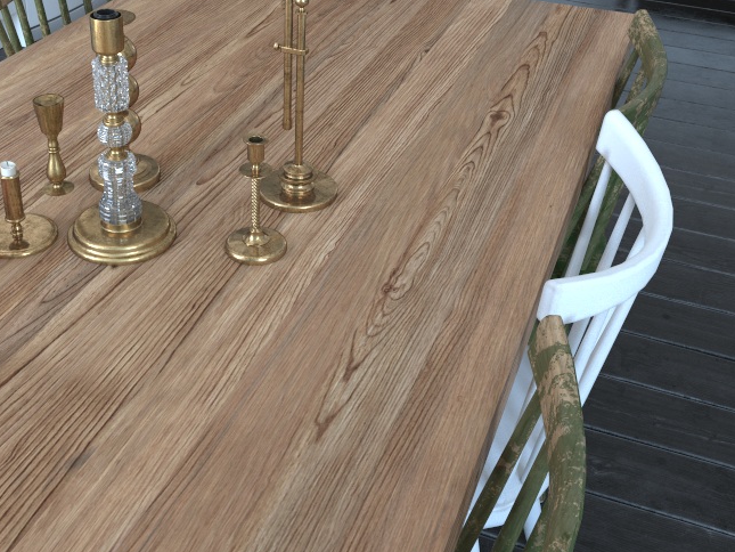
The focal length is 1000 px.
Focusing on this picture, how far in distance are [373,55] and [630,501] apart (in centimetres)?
96

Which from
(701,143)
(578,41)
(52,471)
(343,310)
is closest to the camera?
(52,471)

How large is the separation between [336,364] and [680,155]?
228 cm

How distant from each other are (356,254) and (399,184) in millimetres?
197

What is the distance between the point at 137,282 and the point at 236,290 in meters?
0.12

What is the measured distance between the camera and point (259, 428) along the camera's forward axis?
3.38 feet

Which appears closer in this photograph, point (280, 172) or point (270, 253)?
point (270, 253)

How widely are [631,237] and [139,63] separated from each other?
149 centimetres

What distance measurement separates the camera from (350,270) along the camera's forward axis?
1265mm

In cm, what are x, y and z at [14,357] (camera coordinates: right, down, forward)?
(-38, 9, 110)

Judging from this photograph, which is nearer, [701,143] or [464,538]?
[464,538]

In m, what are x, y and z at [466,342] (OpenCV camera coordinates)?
(0.11, 0.07, 1.16)

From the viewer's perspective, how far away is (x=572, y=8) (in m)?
2.10

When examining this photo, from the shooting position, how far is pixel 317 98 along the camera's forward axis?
168 centimetres

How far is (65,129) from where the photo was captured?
1535 millimetres

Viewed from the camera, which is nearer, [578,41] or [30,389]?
[30,389]

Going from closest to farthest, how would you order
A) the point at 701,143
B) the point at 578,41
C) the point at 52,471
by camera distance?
the point at 52,471 < the point at 578,41 < the point at 701,143

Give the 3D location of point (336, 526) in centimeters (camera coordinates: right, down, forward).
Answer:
(-3, 22, 93)

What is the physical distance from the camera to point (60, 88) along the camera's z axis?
1.65 metres

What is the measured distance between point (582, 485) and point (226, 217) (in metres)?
0.66

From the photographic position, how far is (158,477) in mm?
973

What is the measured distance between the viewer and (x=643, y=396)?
2.19 meters

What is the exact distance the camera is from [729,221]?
2802mm
